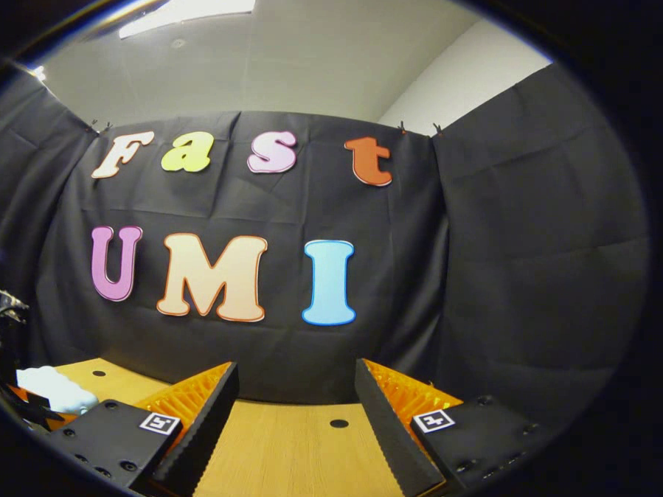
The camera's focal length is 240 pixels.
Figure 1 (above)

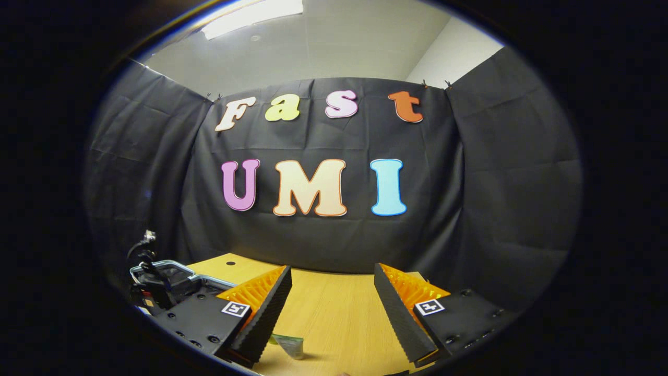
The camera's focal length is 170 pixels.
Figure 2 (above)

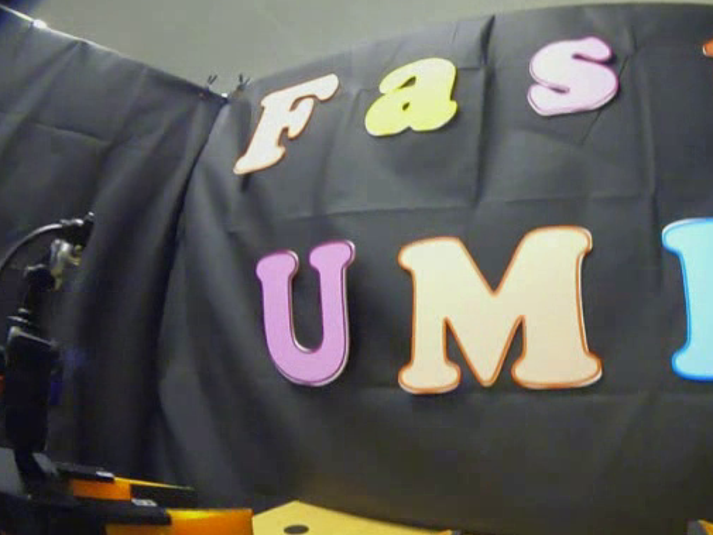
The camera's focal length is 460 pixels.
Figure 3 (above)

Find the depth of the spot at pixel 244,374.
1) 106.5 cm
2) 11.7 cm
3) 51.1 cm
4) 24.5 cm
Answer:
1
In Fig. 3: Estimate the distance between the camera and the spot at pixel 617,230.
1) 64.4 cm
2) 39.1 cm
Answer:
1
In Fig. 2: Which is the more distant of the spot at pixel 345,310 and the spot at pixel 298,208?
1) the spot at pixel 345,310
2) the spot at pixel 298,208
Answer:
2
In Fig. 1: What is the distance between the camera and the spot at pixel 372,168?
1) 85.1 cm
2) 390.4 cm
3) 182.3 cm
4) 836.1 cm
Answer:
1
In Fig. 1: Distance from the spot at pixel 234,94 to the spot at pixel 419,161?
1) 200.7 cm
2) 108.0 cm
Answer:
1
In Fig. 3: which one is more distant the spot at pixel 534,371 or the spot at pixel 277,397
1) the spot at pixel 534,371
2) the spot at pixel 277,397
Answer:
2
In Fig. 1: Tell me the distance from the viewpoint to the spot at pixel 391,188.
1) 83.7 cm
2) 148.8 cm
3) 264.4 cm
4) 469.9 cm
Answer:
1
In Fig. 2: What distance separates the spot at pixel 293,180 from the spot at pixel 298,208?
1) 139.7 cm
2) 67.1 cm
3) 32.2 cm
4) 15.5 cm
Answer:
4
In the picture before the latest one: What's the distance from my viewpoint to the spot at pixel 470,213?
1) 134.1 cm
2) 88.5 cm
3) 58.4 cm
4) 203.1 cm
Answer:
3
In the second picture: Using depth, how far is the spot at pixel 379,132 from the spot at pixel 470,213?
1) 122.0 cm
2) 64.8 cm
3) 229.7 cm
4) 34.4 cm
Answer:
2
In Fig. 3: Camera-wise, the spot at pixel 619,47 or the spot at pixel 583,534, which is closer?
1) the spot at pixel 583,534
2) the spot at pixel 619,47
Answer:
1
